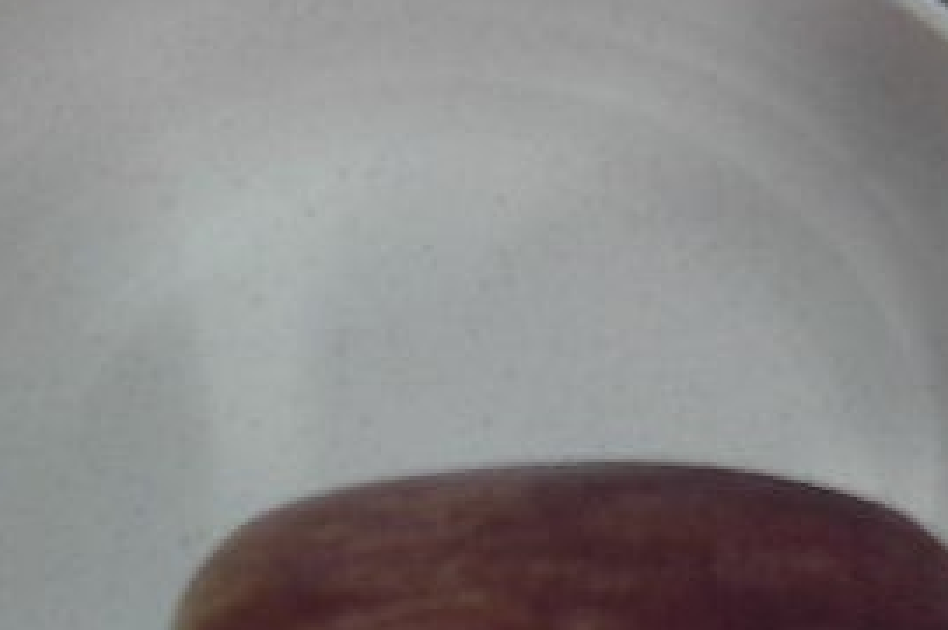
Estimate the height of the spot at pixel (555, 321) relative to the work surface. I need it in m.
0.000
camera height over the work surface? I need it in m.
0.214
